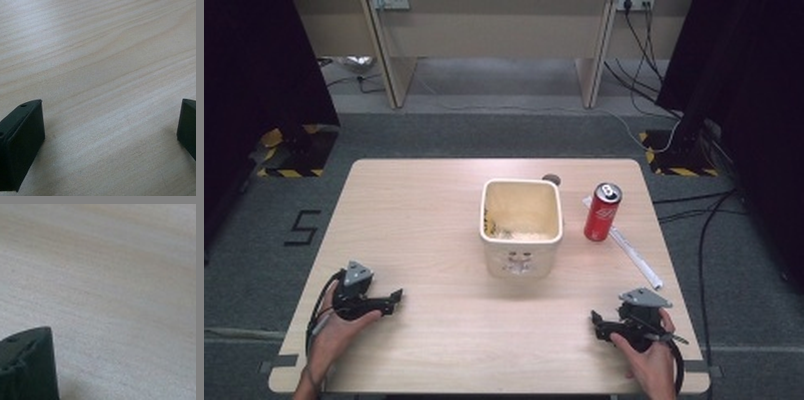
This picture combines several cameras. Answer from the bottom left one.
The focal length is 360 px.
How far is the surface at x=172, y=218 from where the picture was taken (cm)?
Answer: Maybe 13.4 centimeters.
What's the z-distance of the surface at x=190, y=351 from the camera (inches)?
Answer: Approximately 4.2 inches.
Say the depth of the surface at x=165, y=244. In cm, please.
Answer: Its depth is about 12.8 centimeters.
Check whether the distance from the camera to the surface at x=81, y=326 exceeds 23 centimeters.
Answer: Nope.
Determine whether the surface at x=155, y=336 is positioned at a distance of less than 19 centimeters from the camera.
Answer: Yep.
